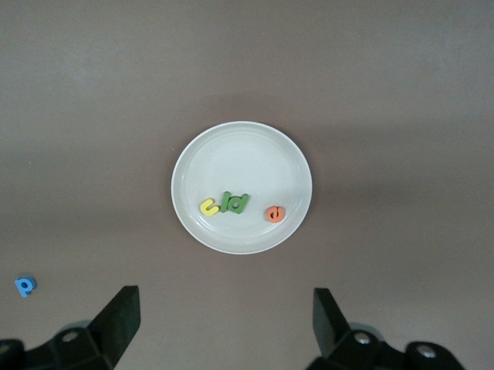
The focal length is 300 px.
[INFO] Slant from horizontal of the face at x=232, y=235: 27 degrees
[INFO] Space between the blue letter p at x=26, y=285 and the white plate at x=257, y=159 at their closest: 11 inches
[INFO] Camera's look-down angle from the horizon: 73 degrees
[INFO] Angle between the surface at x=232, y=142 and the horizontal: 14 degrees
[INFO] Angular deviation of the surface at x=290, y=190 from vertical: 66 degrees
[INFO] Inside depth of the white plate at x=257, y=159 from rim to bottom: 1 inch
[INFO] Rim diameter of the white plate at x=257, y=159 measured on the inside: 7 inches
